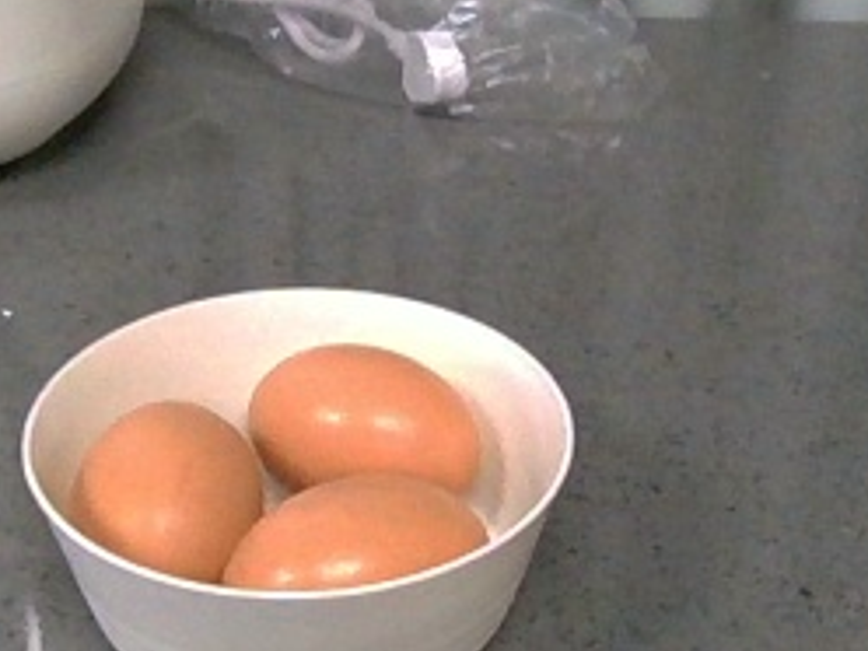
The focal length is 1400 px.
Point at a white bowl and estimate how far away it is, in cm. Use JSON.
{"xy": [348, 649], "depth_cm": 27.2}
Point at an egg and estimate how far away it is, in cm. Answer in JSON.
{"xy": [169, 491], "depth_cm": 29.6}
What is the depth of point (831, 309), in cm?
44.9
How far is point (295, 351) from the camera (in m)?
0.353
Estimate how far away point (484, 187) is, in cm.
53.2
